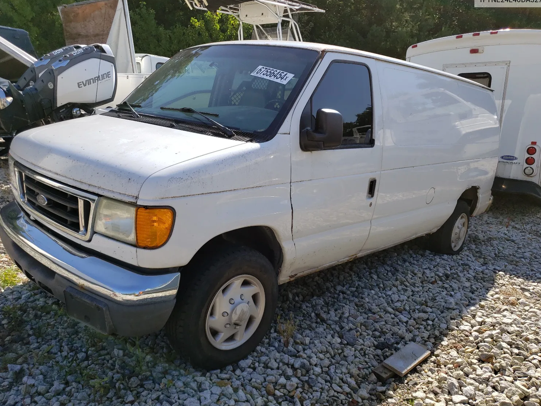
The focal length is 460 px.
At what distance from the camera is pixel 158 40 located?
20.4 m

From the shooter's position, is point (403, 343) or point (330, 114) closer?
point (330, 114)

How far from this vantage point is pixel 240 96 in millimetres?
3395

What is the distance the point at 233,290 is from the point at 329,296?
1.58 metres

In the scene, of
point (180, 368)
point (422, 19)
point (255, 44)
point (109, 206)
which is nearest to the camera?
point (109, 206)

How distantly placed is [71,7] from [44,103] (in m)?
4.93

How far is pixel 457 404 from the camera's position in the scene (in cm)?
310

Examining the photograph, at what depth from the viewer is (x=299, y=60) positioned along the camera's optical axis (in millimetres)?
3444

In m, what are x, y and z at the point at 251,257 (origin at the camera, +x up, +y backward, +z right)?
(-0.35, -2.98, -0.12)

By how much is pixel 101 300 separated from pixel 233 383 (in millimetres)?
1062

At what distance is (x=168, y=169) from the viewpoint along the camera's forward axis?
8.30 ft

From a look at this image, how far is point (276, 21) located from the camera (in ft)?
35.7

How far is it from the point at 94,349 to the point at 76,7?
32.1 feet

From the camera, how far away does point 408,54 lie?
8.58 metres

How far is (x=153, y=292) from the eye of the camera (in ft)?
8.27

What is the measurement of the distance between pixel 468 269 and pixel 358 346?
7.74ft

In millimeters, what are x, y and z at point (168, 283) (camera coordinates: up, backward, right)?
(-448, -2568, -567)

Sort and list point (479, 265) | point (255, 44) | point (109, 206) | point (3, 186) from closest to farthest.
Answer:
point (109, 206)
point (255, 44)
point (479, 265)
point (3, 186)

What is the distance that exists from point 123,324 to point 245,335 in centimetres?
97

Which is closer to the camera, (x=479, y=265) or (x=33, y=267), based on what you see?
(x=33, y=267)

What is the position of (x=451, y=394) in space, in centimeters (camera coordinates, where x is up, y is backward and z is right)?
(-132, -319, 125)

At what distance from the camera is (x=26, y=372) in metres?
2.93

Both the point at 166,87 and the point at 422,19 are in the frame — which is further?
the point at 422,19
